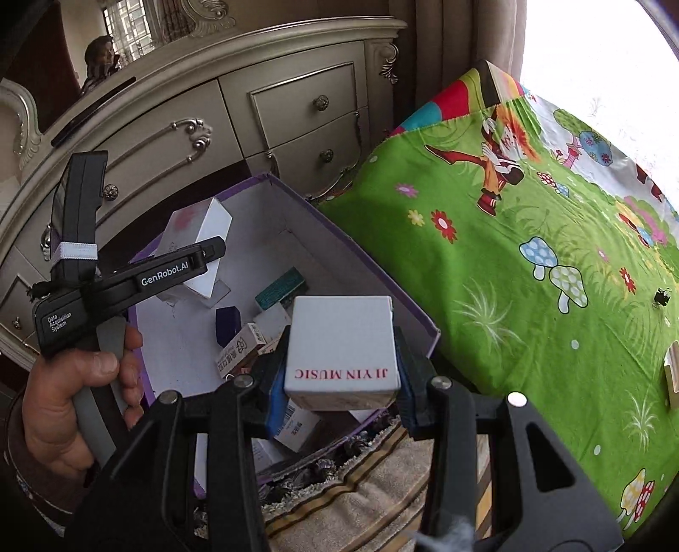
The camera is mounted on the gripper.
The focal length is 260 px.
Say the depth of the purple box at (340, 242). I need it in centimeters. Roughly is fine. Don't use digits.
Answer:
twenty-six centimetres
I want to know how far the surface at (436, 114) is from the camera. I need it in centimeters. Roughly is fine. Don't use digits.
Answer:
twenty-eight centimetres
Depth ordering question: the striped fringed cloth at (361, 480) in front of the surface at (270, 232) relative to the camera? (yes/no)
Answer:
yes
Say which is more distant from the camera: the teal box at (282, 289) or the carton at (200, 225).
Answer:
the teal box
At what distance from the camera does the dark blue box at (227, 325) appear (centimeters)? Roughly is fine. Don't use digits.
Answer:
thirty centimetres
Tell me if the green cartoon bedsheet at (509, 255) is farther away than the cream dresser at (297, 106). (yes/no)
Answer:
no
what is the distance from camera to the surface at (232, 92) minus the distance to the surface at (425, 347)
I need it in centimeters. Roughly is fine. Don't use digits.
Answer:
ten centimetres
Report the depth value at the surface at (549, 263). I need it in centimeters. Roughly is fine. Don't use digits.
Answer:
twenty-one centimetres
